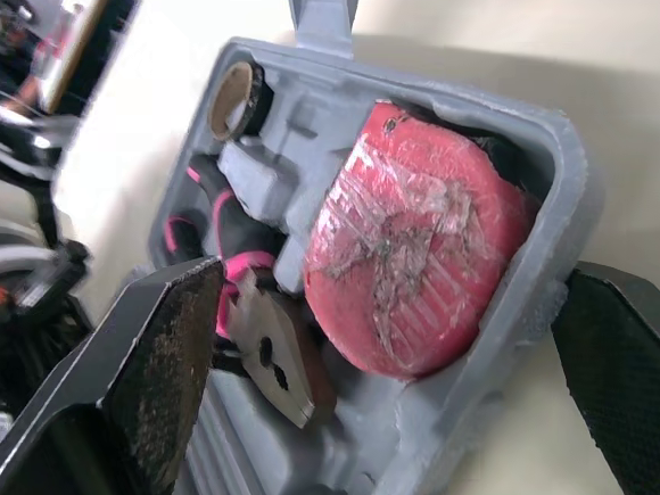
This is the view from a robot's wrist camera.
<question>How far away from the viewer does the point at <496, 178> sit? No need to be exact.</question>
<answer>roughly 9cm</answer>
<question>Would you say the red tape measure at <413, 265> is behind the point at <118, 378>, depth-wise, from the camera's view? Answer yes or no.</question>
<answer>yes</answer>
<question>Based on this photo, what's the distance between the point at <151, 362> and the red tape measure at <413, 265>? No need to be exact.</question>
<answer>roughly 6cm</answer>
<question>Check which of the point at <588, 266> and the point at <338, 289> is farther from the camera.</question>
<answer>the point at <338, 289></answer>
